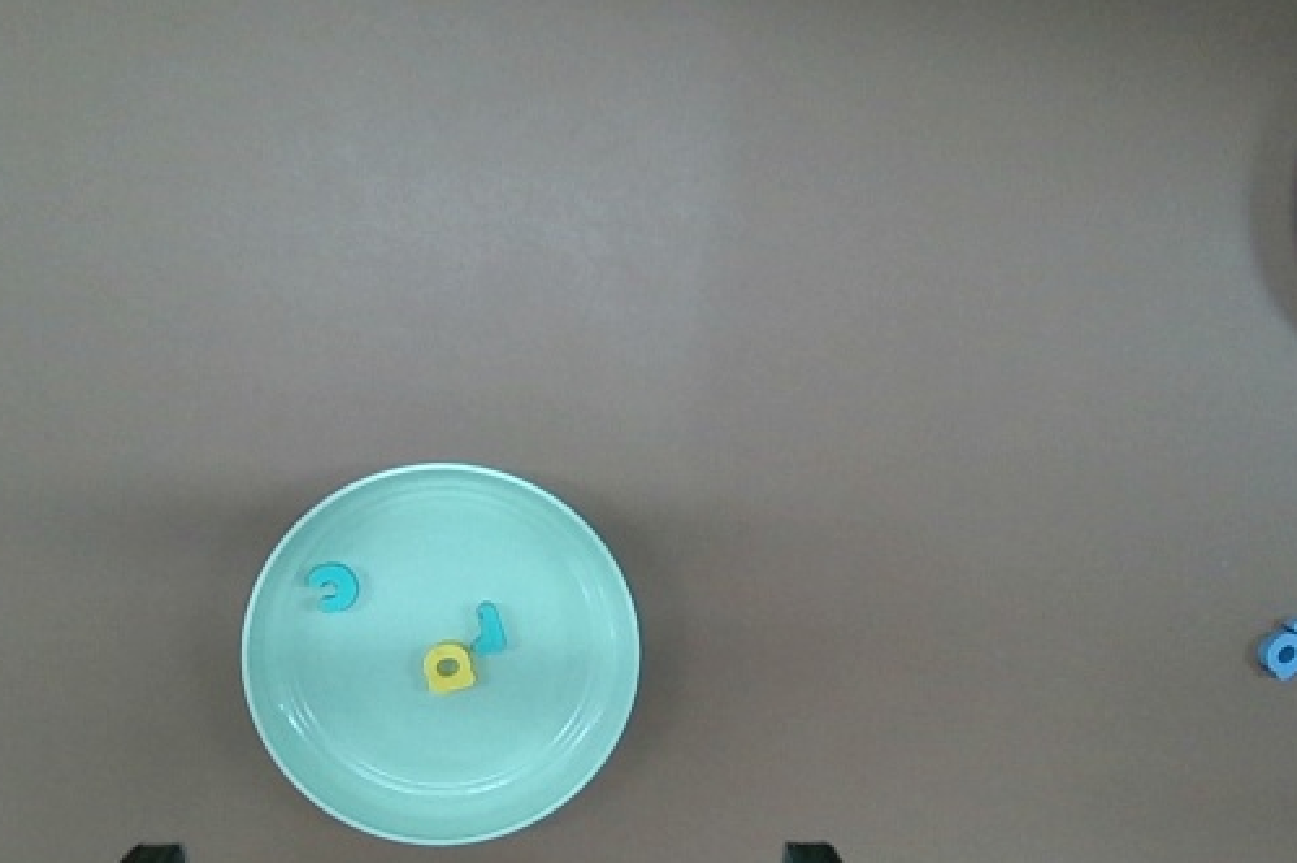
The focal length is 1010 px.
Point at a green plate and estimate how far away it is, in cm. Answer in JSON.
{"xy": [419, 765], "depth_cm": 53.0}
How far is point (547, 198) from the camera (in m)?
0.500
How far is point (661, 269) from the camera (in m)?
0.510
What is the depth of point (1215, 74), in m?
0.518
